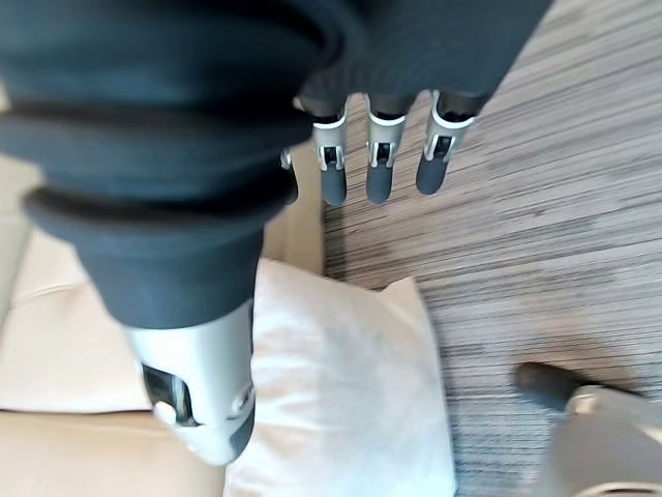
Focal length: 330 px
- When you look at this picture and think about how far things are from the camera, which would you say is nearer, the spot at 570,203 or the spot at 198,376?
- the spot at 198,376
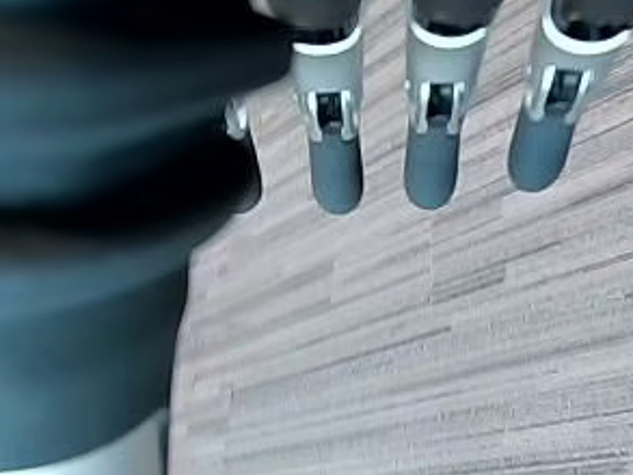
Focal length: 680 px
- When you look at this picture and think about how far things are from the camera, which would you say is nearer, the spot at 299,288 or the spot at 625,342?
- the spot at 625,342
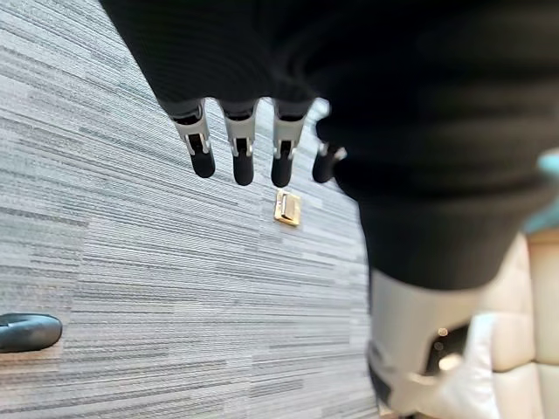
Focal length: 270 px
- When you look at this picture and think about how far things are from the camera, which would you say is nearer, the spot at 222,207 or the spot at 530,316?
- the spot at 222,207
